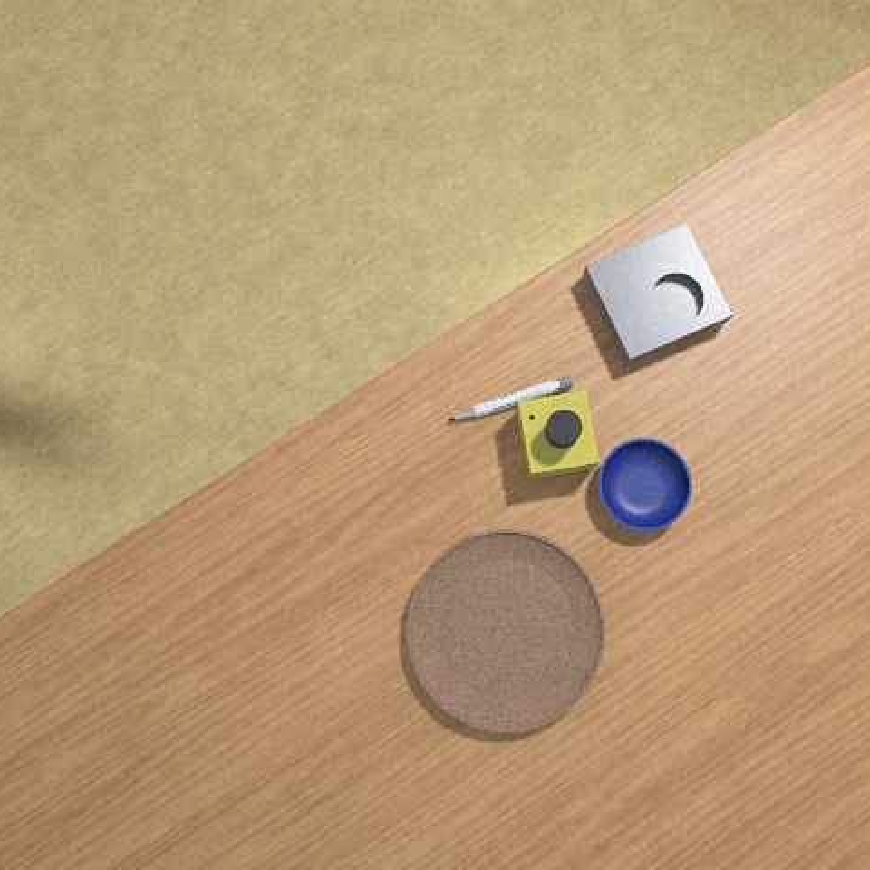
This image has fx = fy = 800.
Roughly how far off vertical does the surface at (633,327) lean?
90°.
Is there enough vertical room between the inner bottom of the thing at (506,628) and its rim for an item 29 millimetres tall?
Nope.
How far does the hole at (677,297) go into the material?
14 millimetres.
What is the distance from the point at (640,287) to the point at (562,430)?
180 millimetres.
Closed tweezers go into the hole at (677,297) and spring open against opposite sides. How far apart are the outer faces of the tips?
53 millimetres.
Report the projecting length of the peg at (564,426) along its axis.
29 millimetres.
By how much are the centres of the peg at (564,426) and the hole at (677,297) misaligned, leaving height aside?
182 millimetres.
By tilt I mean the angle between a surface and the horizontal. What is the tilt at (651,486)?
0°.
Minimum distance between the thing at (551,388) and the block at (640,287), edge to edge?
57 millimetres.
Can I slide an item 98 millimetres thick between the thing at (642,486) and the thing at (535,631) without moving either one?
Nope.
